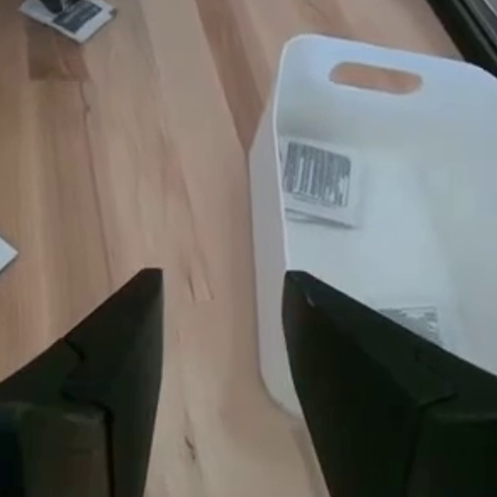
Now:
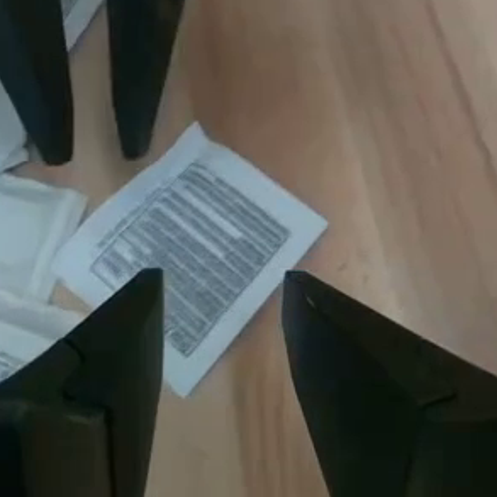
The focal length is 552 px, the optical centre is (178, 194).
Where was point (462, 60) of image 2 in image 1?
[99, 183]
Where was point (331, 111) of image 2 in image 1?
[31, 201]
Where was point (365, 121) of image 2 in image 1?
[47, 208]
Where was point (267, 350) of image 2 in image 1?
out of view
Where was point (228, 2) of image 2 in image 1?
out of view
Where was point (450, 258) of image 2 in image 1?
[74, 273]
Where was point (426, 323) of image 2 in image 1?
[57, 301]
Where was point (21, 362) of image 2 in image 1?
out of view
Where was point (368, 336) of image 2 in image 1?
on the gripper
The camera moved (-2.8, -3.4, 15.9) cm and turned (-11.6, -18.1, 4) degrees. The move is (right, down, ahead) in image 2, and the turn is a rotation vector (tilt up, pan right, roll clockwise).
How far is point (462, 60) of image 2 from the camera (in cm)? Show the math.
In image 1: (99, 183)
Lens distortion: small
With the camera's turn undone = (99, 183) rotated by (11.6, 18.1, -4) degrees = (271, 67)
Parallax in x = 271 - 462 = -191 px
Pixels from centre = 271 - 178 = 93 px
Depth = (focal length * move right - pixels from centre * move ahead) / parallax = (552 * (-2.8) - 93 * 15.9) / (-191) = (-1545.6 - 1478.7) / (-191) = -3024.3 / (-191) = 15.8 cm
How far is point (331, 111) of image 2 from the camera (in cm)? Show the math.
In image 1: (31, 201)
Lens distortion: small
With the camera's turn undone = (31, 201) rotated by (11.6, 18.1, -4) degrees = (205, 93)
Parallax in x = 205 - 331 = -126 px
Pixels from centre = 205 - 178 = 27 px
Depth = (focal length * move right - pixels from centre * move ahead) / parallax = (552 * (-2.8) - 27 * 15.9) / (-126) = (-1545.6 - 429.3) / (-126) = -1974.9 / (-126) = 15.7 cm
